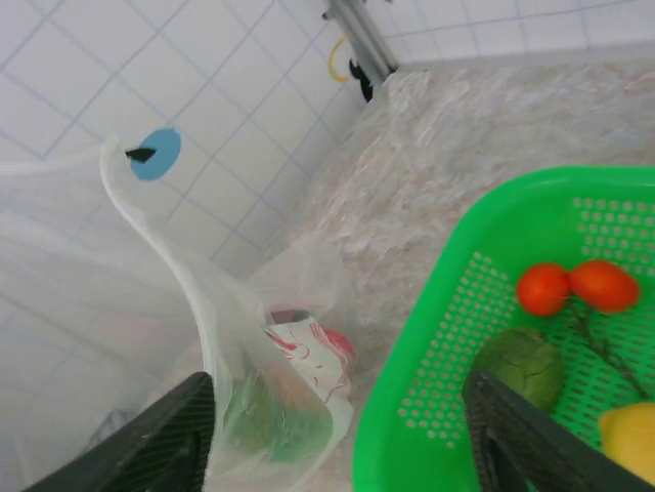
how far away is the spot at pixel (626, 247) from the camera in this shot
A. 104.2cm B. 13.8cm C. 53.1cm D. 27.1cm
D.
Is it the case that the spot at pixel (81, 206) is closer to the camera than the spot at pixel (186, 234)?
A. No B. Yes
B.
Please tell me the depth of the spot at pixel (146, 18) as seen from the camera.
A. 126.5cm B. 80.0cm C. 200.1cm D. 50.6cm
D.
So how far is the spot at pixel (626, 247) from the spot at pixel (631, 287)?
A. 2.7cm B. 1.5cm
A.
